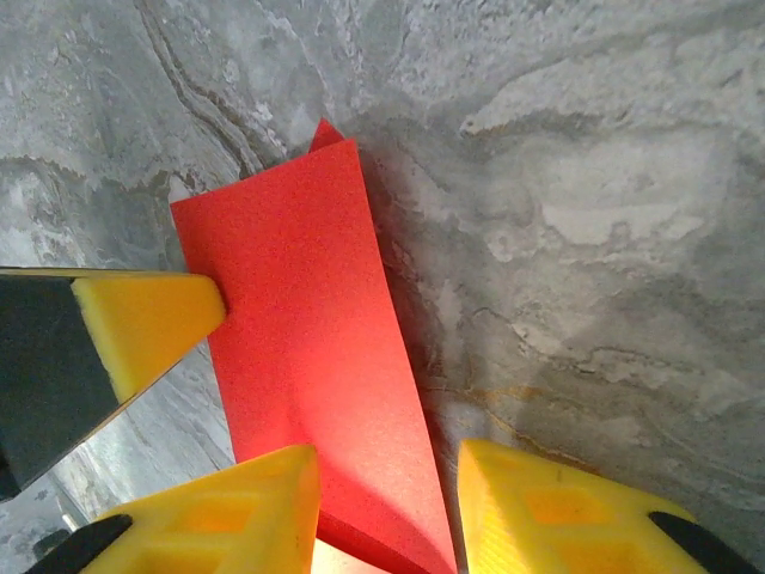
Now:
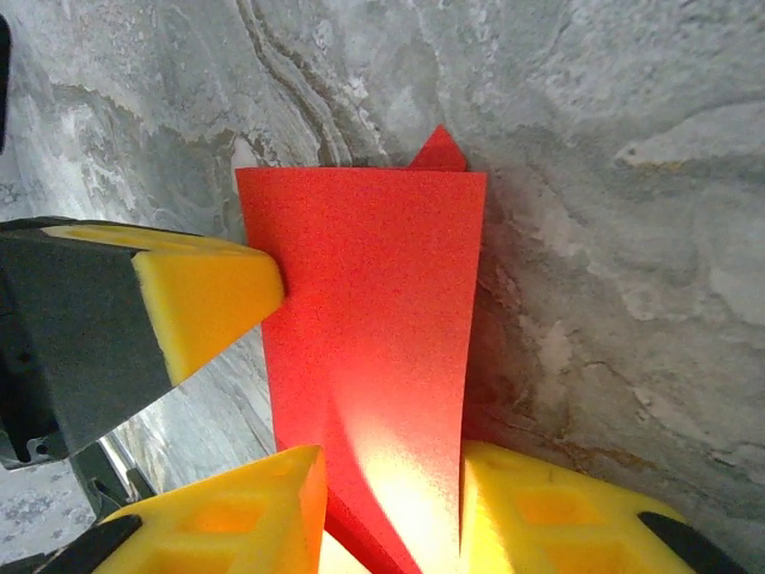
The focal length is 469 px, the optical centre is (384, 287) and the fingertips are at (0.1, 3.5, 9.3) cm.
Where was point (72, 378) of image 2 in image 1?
[17, 409]
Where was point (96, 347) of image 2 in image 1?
[39, 375]
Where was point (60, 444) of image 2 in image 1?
[9, 480]
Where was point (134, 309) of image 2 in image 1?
[76, 333]
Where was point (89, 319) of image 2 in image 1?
[30, 349]
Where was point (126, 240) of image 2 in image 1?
[66, 273]
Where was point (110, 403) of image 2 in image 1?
[58, 429]
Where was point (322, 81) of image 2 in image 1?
[235, 112]
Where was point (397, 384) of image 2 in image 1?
[345, 372]
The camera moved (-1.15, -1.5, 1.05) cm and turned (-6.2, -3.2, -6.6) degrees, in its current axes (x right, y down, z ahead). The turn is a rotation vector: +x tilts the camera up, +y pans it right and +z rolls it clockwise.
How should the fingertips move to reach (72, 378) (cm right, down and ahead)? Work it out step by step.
In image 1: (17, 409)
Lens distortion: small
Corrected for the turn = (17, 409) rotated by (6.2, 3.2, 6.6) degrees = (55, 314)
Shift in y = 314 - 378 = -64 px
Pixels from centre = 314 - 287 = 27 px
Depth = (focal length · move down - pixels from centre · move ahead) / shift = (469 · (-1.5) - 27 · 1.05) / (-64) = (-703.5 - 28.35) / (-64) = -731.85 / (-64) = 11.4 cm
Right of the camera = (x - centre x) · depth / focal length = (72 - 384) · 11.4 / 469 = -7.6 cm
Down from the camera = (y - centre y) · depth / focal length = (378 - 287) · 11.4 / 469 = 2.2 cm
From the fingertips = (right, down, depth) - fingertips = (-7.6, 2.2, 11.4) - (0.1, 3.5, 9.3) = (-7.7, -1.3, 2.1) cm
Would closing now pinch that exact spot? no
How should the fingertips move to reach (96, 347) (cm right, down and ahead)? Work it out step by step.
In image 1: (39, 375)
Lens distortion: small
Corrected for the turn = (39, 375) rotated by (6.2, 3.2, 6.6) degrees = (76, 284)
Shift in y = 284 - 347 = -63 px
Pixels from centre = 284 - 287 = -3 px
Depth = (focal length · move down - pixels from centre · move ahead) / shift = (469 · (-1.5) - (-3) · 1.05) / (-63) = (-703.5 - (-3.15)) / (-63) = -700.35 / (-63) = 11.1 cm
Right of the camera = (x - centre x) · depth / focal length = (96 - 384) · 11.1 / 469 = -6.8 cm
Down from the camera = (y - centre y) · depth / focal length = (347 - 287) · 11.1 / 469 = 1.4 cm
From the fingertips = (right, down, depth) - fingertips = (-6.8, 1.4, 11.1) - (0.1, 3.5, 9.3) = (-6.9, -2.1, 1.8) cm
Would closing now pinch that exact spot? no
